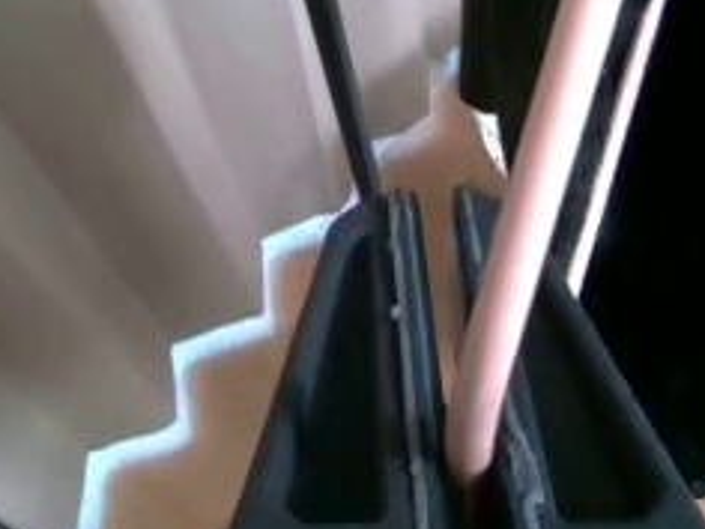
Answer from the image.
[request] What's the z-distance of the spot at (231, 180) from the camera?
[A] 211.2 centimetres [B] 394.9 centimetres [C] 112.9 centimetres
[reply] [C] 112.9 centimetres
[request] Which is nearer to us in this shot, the spot at (276, 315) or the spot at (273, 25)?
[A] the spot at (273, 25) [B] the spot at (276, 315)
[reply] [A] the spot at (273, 25)
[request] what is distance of the spot at (82, 345) to the camera
[A] 151.0 centimetres [B] 105.6 centimetres
[reply] [B] 105.6 centimetres
[request] Please tell me the depth of the spot at (186, 204) as seen from the camera.
[A] 107.6 centimetres [B] 48.9 centimetres
[reply] [A] 107.6 centimetres
[request] What's the camera depth reading for the spot at (213, 198)?
[A] 58.7 centimetres [B] 111.2 centimetres
[reply] [B] 111.2 centimetres
[request] How far do you reckon the spot at (82, 345) is from the spot at (276, 315)?
[A] 75.4 centimetres [B] 34.7 centimetres
[reply] [B] 34.7 centimetres
[request] Quick one: depth of the spot at (374, 79)?
[A] 434.0 centimetres [B] 128.0 centimetres [C] 69.5 centimetres [D] 235.7 centimetres
[reply] [B] 128.0 centimetres
